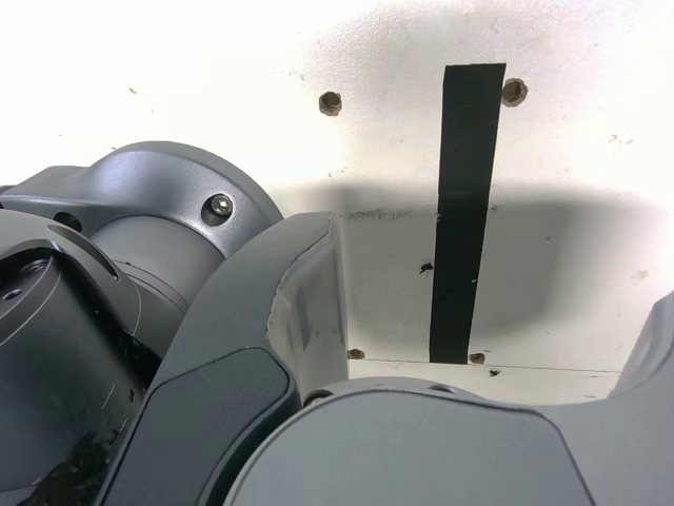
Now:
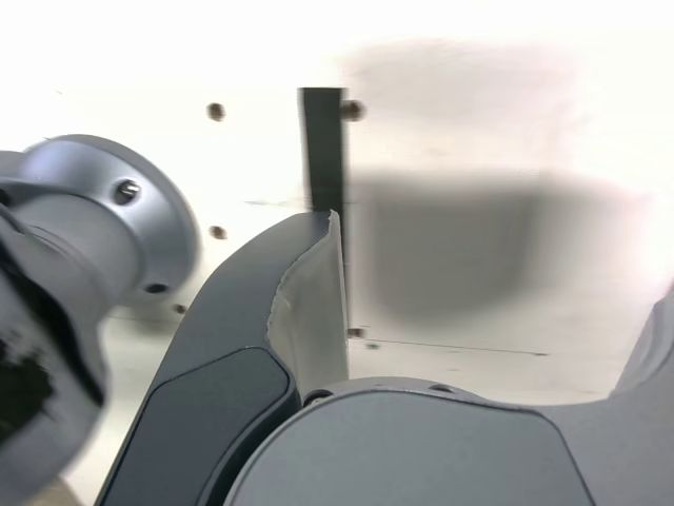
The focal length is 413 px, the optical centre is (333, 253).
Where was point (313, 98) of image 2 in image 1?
[458, 79]
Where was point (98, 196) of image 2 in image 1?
[184, 216]
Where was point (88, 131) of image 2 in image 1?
[169, 137]
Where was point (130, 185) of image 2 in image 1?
[221, 200]
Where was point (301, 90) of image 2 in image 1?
[447, 68]
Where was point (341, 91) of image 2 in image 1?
[505, 67]
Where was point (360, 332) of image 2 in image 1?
[482, 360]
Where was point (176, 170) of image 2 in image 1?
[273, 179]
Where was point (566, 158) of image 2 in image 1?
out of view
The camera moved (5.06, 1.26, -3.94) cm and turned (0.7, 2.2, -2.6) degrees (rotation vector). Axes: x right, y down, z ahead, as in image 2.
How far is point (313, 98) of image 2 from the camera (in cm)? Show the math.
Match in image 1: (458, 79)
Lens distortion: small
With the camera's turn undone = (458, 79) rotated by (-0.7, -2.2, 2.6) degrees = (448, 92)
Parallax in x = 448 - 313 = 135 px
Pixels from centre = 448 - 333 = 115 px
Depth = (focal length * move right - pixels from centre * move ahead) / parallax = (413 * 5.06 - 115 * (-3.94)) / 135 = (2089.78 - (-453.1)) / 135 = 2542.88 / 135 = 18.8 cm
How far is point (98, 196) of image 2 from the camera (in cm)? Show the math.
Match in image 1: (184, 216)
Lens distortion: small
With the camera's turn undone = (184, 216) rotated by (-0.7, -2.2, 2.6) degrees = (168, 213)
Parallax in x = 168 - 98 = 70 px
Pixels from centre = 168 - 333 = -165 px
Depth = (focal length * move right - pixels from centre * move ahead) / parallax = (413 * 5.06 - (-165) * (-3.94)) / 70 = (2089.78 - 650.1) / 70 = 1439.68 / 70 = 20.6 cm
